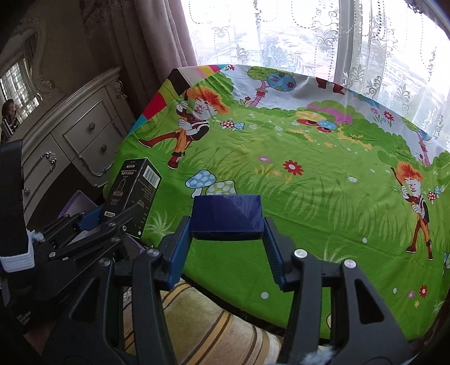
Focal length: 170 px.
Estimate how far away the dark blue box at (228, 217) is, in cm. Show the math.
True size ≈ 4.5 cm
Edges: (191, 217), (262, 217)
Size in pixels = 262 - 191 = 71 px
Distance from the camera = focal length · true size / size in pixels = 170 · 4.5 / 71 = 10.8 cm
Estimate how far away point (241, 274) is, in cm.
20.0
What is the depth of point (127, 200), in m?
0.149
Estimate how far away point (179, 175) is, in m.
0.321
